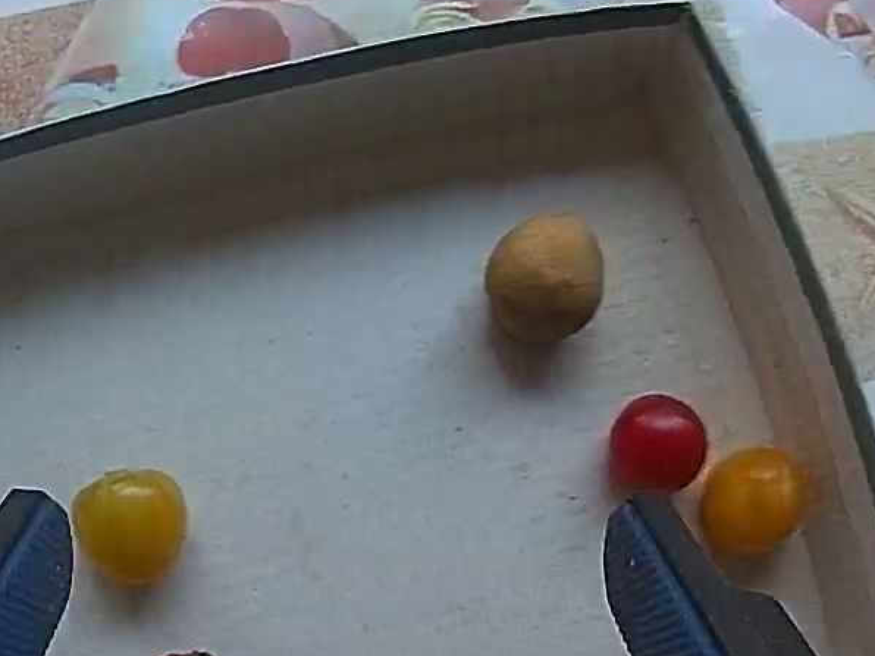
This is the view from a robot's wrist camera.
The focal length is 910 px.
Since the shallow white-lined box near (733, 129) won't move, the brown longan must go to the right in the image to meet it.
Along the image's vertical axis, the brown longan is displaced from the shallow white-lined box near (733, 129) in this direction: down.
